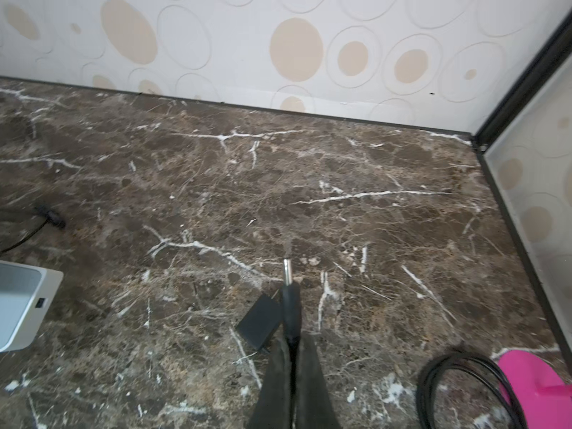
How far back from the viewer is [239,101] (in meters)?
0.560

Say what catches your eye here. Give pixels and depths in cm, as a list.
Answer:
- plug (290,297): 9.1 cm

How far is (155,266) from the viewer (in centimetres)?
32.8

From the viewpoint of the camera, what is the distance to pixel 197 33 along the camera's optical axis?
0.469m

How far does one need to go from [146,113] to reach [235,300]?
42.2cm

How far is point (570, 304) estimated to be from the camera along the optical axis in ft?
1.085

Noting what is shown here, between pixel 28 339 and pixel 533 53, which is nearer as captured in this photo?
pixel 28 339

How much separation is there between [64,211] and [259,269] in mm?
310

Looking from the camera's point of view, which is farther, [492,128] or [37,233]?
[492,128]

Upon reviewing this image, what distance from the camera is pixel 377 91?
49.3 centimetres

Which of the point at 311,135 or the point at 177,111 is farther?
the point at 177,111

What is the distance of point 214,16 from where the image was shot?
44.4 centimetres

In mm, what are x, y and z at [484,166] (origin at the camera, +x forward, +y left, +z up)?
(474, -404, 92)

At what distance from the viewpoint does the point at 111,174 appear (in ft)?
1.359

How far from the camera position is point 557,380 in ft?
0.853

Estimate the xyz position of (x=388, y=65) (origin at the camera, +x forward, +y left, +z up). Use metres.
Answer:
(0.455, -0.198, 0.270)

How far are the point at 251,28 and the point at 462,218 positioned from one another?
1.592 feet

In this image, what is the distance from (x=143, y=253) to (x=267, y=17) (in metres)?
0.425
